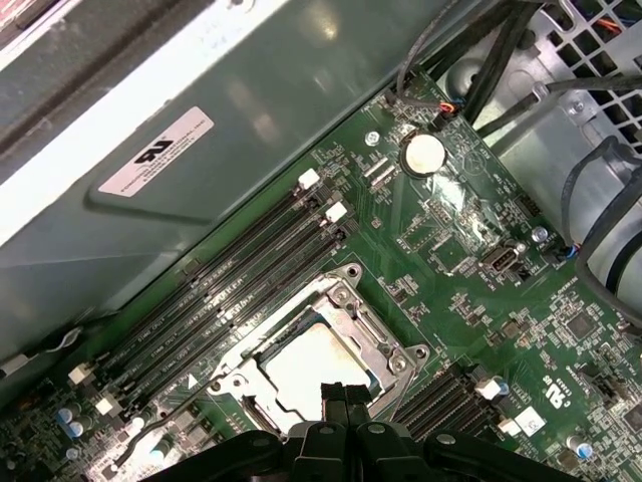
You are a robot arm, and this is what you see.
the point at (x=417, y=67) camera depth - 21 centimeters
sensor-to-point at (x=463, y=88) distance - 22 centimeters
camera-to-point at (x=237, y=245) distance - 21 centimeters
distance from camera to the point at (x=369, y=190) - 21 centimeters
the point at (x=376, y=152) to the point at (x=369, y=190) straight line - 2 centimeters
